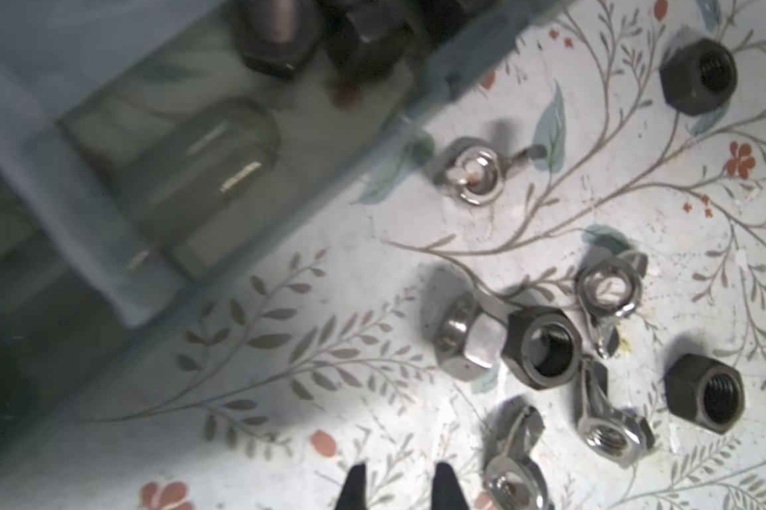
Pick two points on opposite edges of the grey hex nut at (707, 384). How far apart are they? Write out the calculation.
Physical size ≈ 2.2 cm
Opposite edges: (692, 422), (717, 360)
Size in the image = sqrt((717 - 692)^2 + (422 - 360)^2) = 67 px
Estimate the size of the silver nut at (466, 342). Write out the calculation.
Physical size ≈ 2.1 cm
Opposite edges: (448, 373), (485, 313)
Size in the image = sqrt((485 - 448)^2 + (373 - 313)^2) = 70 px
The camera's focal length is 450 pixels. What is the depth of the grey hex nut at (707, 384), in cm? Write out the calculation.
Depth = focal length * physical size / size in the image = 450 * 2.2 / 67 = 14.8 cm
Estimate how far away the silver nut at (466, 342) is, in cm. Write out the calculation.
Depth = focal length * physical size / size in the image = 450 * 2.1 / 70 = 13.5 cm
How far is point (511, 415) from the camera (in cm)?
15.4
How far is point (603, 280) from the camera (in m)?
0.159
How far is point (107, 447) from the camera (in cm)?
12.4
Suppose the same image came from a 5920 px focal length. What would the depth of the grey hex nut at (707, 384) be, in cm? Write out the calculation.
Depth = focal length * physical size / size in the image = 5920 * 2.2 / 67 = 194.4 cm
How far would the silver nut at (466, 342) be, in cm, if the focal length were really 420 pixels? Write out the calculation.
Depth = focal length * physical size / size in the image = 420 * 2.1 / 70 = 12.6 cm
